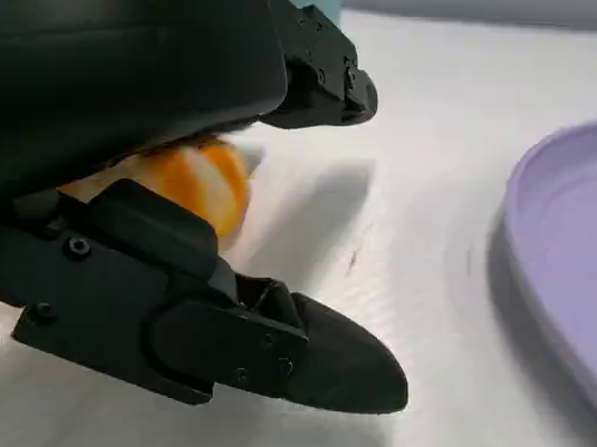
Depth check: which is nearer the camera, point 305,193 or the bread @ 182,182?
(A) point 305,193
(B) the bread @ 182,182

B

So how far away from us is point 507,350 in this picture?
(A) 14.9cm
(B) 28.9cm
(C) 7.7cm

A

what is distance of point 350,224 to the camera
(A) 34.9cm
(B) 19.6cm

B

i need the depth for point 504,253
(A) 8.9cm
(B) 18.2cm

B

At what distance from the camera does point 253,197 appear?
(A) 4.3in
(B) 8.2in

B

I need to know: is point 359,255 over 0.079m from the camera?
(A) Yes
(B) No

A

